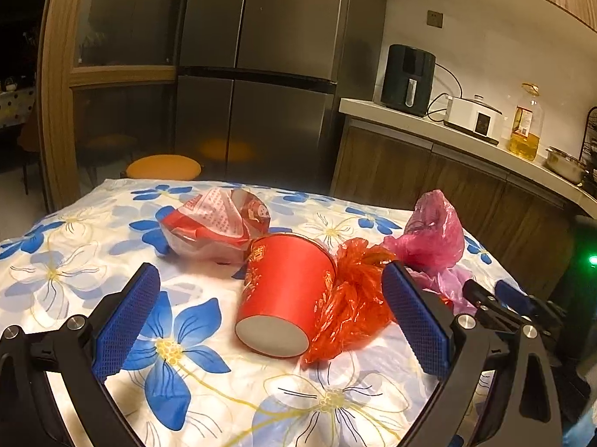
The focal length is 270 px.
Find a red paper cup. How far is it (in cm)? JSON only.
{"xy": [285, 295], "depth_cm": 16.7}
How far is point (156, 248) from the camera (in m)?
0.257
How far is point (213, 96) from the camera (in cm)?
98.2
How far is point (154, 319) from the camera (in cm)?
17.5
